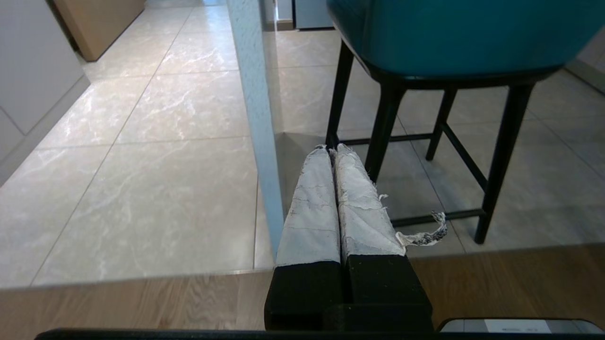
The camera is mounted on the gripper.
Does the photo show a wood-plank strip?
yes
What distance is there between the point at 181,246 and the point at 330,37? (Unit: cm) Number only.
164.2
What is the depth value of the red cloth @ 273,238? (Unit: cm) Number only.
red cloth not found
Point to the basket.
not visible
